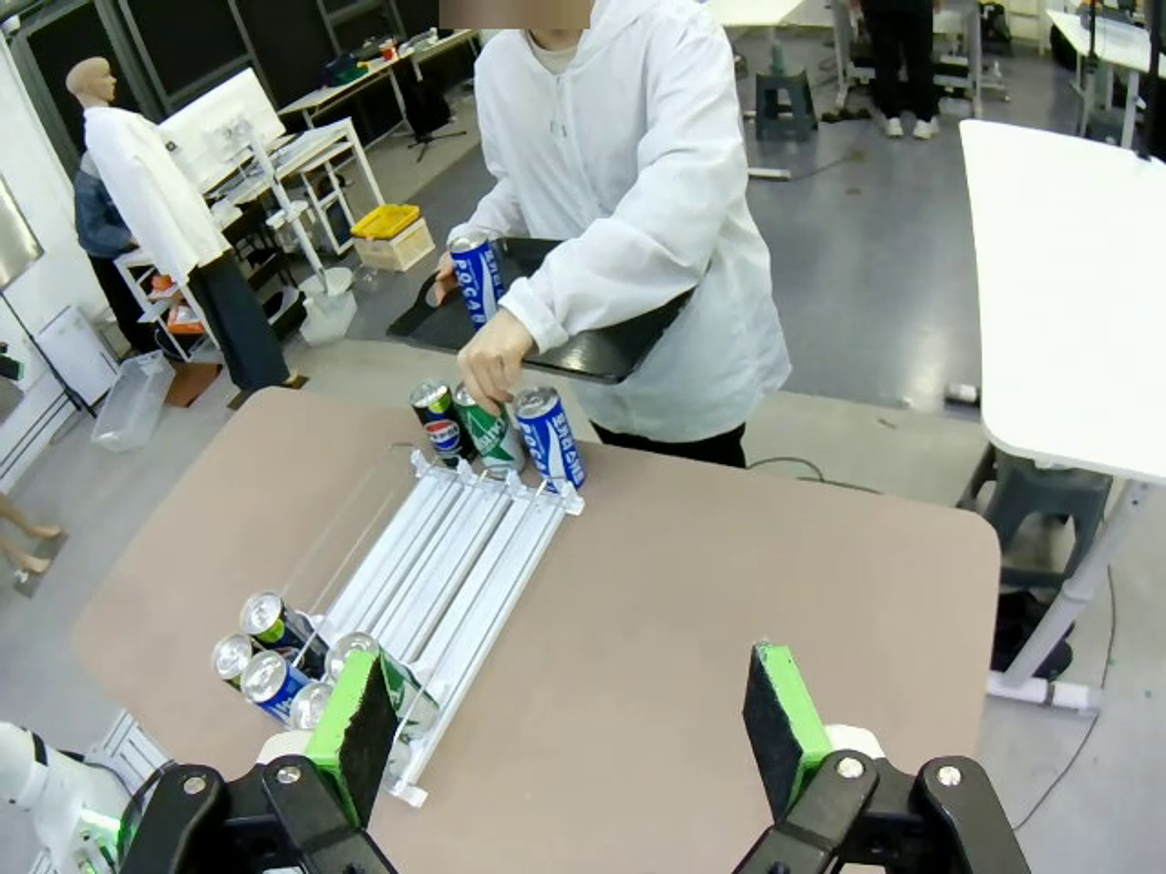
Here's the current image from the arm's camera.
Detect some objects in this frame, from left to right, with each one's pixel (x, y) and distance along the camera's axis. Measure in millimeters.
mannequin: [20, 558]; 2251 mm
clear plastic bin: [128, 417]; 2749 mm
mannequin: [155, 201]; 1783 mm
black beverage can: [266, 618]; 586 mm
blue beverage can: [268, 681]; 515 mm
white table: [319, 101]; 3573 mm
white table: [330, 146]; 2897 mm
yellow box: [383, 223]; 3164 mm
yellow box: [412, 244]; 3131 mm
black beverage can: [432, 401]; 772 mm
blue beverage can: [476, 266]; 796 mm
blue beverage can: [540, 412]; 693 mm
black stool: [784, 102]; 3341 mm
black stool: [1022, 490]; 1144 mm
white table: [1068, 243]; 885 mm

